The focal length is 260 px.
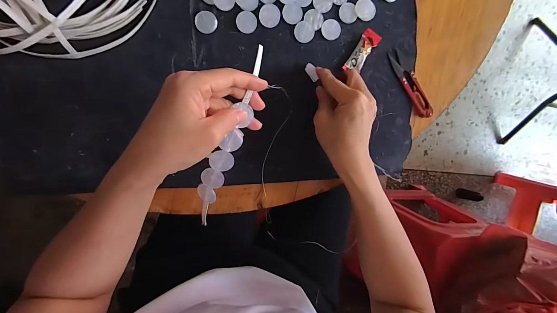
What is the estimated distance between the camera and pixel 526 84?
3.945ft

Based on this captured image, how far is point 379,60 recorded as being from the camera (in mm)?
349

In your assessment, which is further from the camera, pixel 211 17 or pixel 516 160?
pixel 516 160

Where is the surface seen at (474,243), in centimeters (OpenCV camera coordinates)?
(51.0, 22.6, 66.9)

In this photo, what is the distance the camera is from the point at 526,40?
1.172 m

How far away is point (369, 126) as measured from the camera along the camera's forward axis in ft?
0.963

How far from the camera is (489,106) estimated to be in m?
1.184

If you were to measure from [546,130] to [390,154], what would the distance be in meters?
1.459

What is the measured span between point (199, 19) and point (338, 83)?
0.182 m

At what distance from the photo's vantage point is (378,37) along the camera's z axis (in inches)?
13.31

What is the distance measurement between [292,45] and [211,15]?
104mm

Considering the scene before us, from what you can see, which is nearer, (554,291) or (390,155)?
(390,155)

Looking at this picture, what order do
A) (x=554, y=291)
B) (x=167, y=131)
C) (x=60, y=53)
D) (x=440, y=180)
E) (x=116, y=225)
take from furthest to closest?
(x=440, y=180) > (x=554, y=291) > (x=60, y=53) > (x=116, y=225) > (x=167, y=131)

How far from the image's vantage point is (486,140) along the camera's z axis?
1.193m

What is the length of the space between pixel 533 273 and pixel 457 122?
78.4 cm

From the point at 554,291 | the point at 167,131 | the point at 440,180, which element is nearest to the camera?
the point at 167,131

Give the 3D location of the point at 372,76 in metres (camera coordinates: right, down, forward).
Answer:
(0.129, -0.109, 0.349)

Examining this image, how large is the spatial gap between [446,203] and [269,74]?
3.266 ft

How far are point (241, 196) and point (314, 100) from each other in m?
0.156

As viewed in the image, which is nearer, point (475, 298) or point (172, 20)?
point (172, 20)

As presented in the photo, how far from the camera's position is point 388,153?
0.362 m

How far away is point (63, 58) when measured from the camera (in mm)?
282

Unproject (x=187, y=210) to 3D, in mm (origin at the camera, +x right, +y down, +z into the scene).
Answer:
(-115, 68, 324)
